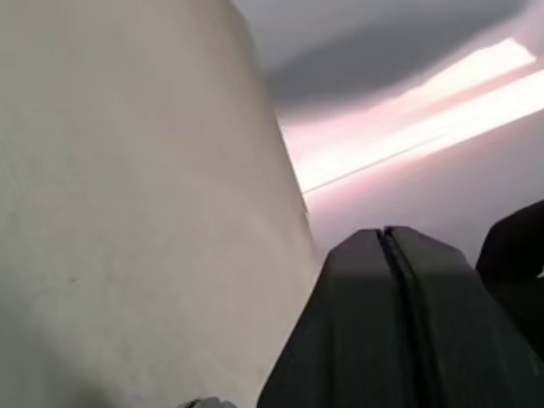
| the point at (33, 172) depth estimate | 23.3 cm |
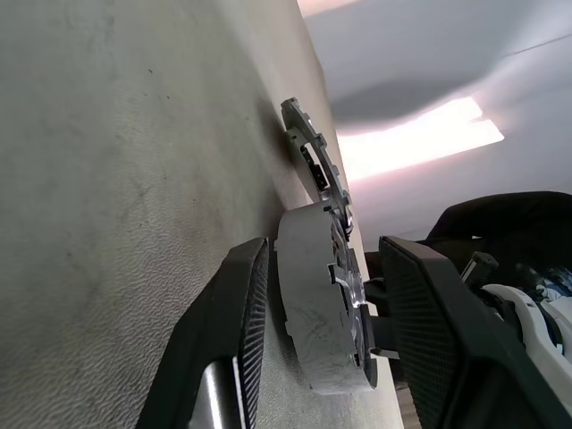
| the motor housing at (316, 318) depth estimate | 15.4 cm |
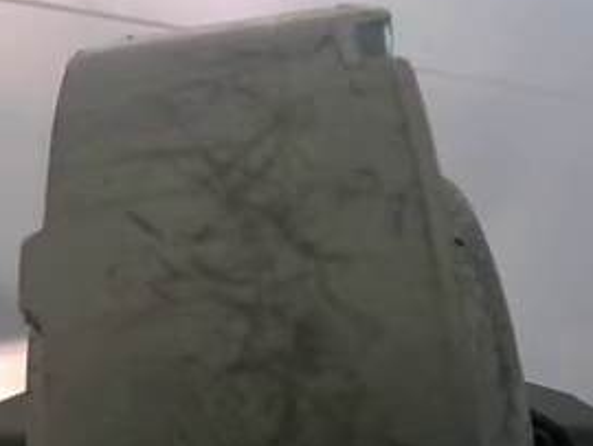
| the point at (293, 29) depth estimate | 8.3 cm |
